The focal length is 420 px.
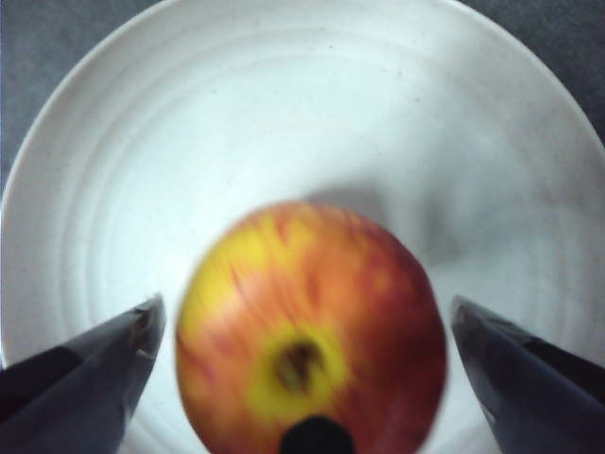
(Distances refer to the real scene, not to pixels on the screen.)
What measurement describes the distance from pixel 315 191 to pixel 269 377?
0.261 feet

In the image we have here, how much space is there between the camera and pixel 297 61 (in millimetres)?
144

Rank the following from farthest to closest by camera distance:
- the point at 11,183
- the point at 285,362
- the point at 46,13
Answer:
the point at 46,13 > the point at 11,183 > the point at 285,362

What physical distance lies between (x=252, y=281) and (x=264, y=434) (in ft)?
0.11

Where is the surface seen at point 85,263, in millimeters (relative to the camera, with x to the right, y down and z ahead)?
(-80, 13, 153)

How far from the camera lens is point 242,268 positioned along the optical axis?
0.297 feet

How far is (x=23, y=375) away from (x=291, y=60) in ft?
0.38

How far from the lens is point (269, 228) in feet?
0.31

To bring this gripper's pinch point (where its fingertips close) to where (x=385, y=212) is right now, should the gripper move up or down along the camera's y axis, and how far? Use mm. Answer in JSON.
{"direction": "up", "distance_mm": 31}

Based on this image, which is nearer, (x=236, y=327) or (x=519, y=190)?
(x=236, y=327)

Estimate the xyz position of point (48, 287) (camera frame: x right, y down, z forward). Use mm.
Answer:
(-91, 21, 149)

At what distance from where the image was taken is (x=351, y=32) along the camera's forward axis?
0.14 m

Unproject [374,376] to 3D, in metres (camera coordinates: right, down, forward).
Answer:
(0.013, 0.031, 0.088)

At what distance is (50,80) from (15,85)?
0.048 ft

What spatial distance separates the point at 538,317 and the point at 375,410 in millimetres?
81

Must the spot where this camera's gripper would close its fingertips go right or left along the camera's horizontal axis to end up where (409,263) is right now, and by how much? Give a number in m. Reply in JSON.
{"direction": "right", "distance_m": 0.024}

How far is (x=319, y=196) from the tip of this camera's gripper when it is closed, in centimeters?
4.2

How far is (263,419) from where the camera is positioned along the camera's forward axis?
0.293ft

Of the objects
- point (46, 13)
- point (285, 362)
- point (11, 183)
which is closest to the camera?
point (285, 362)

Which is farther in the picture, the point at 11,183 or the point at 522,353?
the point at 11,183

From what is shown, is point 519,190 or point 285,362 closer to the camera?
point 285,362

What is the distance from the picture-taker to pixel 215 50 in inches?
5.56

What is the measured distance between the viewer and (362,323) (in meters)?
0.09

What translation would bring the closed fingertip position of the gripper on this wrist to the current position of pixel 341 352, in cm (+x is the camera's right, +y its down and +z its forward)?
(0.7, 0.0, -4.6)

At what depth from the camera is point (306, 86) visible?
15.0 cm

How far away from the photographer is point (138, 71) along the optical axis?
0.14m

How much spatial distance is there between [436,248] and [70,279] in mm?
130
